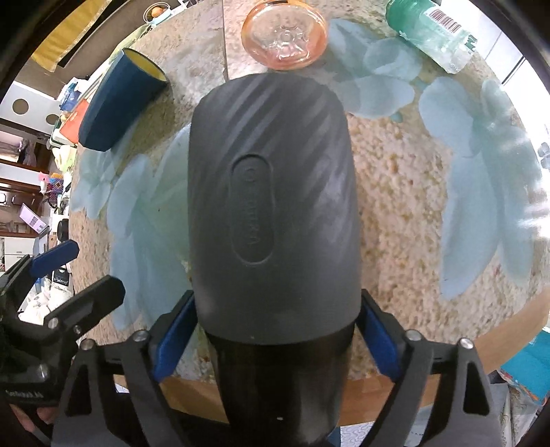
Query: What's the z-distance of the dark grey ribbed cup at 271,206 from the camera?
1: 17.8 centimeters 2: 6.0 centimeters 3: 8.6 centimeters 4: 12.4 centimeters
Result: 2
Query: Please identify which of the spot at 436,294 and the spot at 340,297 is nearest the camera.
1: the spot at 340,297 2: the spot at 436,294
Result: 1
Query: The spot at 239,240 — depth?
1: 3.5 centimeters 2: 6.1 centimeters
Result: 2
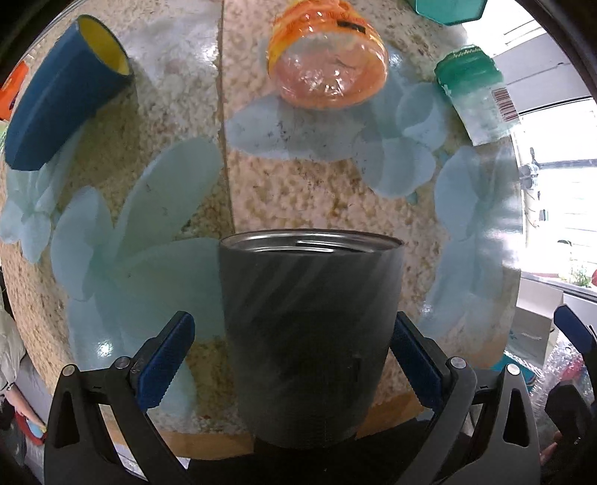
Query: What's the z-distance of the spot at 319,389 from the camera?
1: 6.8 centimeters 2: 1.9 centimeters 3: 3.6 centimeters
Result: 1
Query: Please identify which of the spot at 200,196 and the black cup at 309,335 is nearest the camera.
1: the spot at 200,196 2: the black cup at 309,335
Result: 2
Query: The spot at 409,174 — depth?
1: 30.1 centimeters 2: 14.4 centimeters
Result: 2
